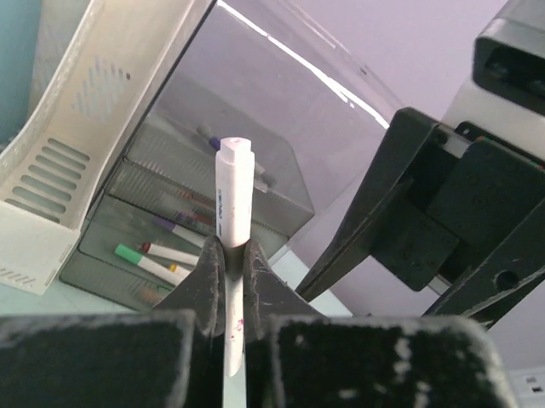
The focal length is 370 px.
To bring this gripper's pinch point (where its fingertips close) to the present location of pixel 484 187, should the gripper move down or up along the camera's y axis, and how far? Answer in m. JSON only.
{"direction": "up", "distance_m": 0.026}

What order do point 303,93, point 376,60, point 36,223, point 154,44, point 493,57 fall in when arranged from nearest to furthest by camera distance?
1. point 493,57
2. point 36,223
3. point 154,44
4. point 303,93
5. point 376,60

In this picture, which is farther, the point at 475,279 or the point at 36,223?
the point at 36,223

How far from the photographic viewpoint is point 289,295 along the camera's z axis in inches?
3.53

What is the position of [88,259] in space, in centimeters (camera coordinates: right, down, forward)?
(-17.3, 5.2, 32.8)

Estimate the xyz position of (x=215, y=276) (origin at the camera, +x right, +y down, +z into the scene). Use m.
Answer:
(-0.016, 0.020, 0.102)

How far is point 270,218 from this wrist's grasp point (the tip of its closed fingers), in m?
0.31

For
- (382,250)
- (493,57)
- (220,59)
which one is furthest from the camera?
(220,59)

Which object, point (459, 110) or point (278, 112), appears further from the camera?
point (278, 112)

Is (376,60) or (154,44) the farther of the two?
(376,60)

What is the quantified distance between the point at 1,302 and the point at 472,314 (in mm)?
348

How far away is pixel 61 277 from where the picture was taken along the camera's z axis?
0.34 m

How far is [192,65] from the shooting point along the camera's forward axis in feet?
1.57

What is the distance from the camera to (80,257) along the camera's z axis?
32.6cm

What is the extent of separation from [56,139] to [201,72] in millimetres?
220

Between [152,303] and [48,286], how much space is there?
0.11m

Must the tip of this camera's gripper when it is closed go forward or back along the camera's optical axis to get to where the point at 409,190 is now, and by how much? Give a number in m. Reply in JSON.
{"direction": "forward", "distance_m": 0.065}

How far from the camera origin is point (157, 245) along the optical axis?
473mm

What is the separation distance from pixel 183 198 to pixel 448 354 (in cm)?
40.3

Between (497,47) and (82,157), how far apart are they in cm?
48.7

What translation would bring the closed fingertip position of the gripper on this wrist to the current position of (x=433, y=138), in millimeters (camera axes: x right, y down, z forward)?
(96, -52, 46)

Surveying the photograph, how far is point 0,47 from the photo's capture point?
32.8cm

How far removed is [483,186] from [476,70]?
55 millimetres

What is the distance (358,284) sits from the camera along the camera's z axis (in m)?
0.74

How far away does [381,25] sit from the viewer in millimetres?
638

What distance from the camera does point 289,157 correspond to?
559mm

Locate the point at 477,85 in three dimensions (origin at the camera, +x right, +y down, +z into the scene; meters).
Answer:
(0.098, -0.057, 0.183)
